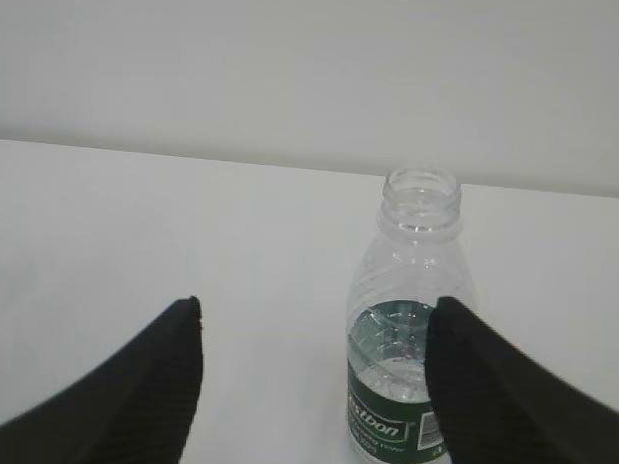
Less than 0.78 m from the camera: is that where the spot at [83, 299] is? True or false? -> true
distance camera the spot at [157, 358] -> 9.2 cm
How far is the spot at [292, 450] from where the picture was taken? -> 28.9 cm
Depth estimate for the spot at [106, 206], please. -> 51.3 cm
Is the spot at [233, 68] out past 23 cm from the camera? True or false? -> true
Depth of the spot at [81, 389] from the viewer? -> 8.1 cm
